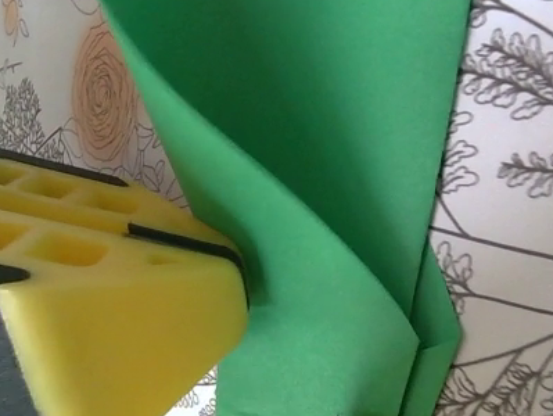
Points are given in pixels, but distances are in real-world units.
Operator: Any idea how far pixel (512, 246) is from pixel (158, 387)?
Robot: 5.9 centimetres
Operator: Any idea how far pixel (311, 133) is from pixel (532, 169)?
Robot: 3.7 centimetres
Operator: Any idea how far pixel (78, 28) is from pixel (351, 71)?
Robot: 11.3 centimetres
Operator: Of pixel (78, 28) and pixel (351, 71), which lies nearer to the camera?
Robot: pixel (351, 71)
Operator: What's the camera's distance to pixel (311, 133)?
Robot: 9.3 centimetres
